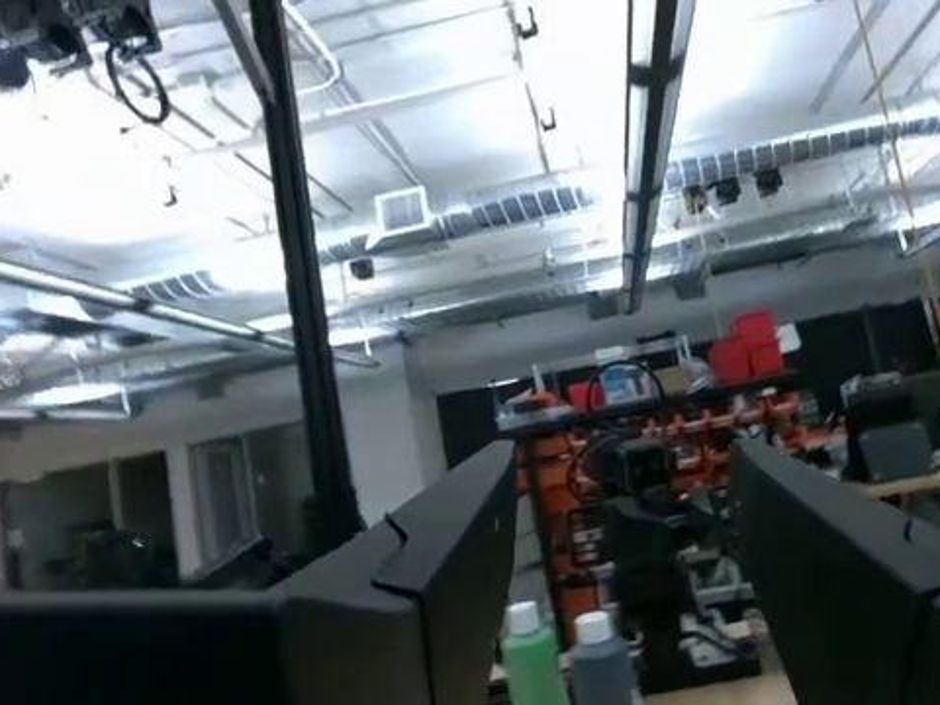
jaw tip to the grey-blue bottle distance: 44 cm.
